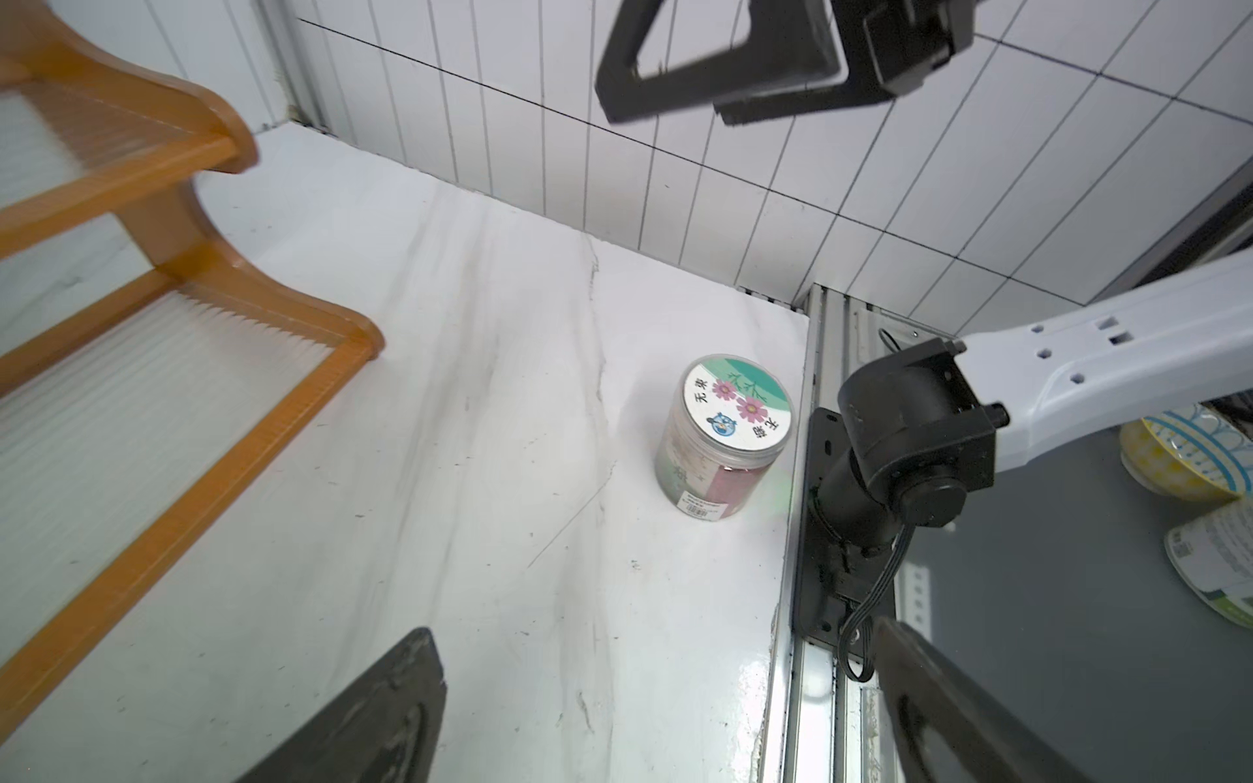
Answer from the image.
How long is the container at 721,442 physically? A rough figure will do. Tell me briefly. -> About 11 cm, I think.
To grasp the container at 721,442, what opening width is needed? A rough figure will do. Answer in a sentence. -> I'd say 7 cm.
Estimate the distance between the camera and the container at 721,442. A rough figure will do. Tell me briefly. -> About 27 cm.
